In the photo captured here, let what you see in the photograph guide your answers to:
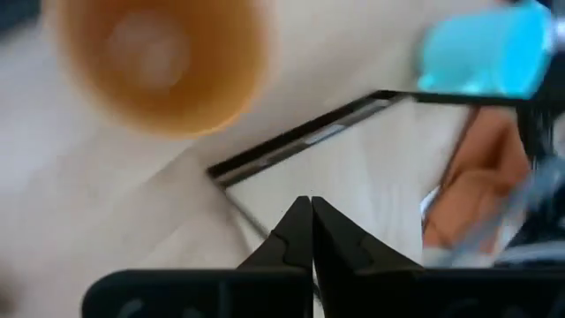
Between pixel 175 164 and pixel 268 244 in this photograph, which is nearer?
pixel 268 244

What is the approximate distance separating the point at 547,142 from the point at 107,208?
65.9cm

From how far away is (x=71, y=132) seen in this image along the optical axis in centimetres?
18.0

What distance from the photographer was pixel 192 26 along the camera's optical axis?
181mm

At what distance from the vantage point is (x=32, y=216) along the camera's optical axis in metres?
0.181

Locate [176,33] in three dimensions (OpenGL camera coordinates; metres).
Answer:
(-0.074, 0.088, -0.193)

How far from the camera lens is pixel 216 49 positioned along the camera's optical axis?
0.538 feet

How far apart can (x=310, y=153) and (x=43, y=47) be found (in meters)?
0.179

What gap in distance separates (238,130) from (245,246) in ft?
0.361

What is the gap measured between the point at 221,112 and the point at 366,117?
0.151m

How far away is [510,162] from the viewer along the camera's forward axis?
0.425 metres

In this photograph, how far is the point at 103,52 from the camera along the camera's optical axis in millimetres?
178

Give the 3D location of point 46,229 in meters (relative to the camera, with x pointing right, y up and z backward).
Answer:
(-0.157, -0.044, -0.186)

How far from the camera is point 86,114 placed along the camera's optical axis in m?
0.181

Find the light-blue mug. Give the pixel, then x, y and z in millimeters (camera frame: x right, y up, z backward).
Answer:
(485,51), at (180, 99, -255)

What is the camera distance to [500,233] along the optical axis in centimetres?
55.1

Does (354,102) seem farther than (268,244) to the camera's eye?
Yes

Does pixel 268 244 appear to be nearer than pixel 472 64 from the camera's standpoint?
Yes
